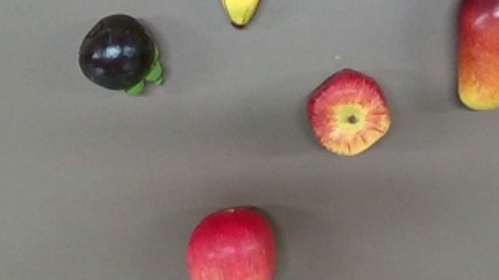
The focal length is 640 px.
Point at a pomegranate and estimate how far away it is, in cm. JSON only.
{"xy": [231, 254], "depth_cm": 51.6}
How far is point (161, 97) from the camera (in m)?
0.563
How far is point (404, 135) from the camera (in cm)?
56.4
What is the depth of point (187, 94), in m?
0.562
